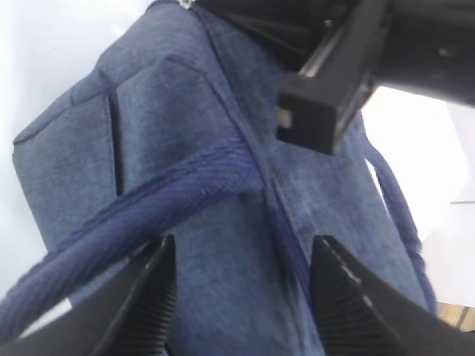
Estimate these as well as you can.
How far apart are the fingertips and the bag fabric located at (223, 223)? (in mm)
Around 15 millimetres

